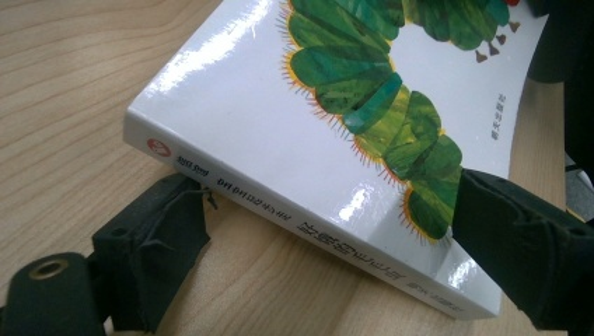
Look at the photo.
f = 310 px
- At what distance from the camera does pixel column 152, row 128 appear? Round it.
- 7 cm
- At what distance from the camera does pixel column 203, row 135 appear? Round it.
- 8 cm
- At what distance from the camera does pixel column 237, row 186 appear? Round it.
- 8 cm
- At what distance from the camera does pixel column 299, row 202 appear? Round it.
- 8 cm
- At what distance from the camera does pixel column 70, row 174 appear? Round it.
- 10 cm
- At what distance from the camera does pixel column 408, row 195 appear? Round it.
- 9 cm
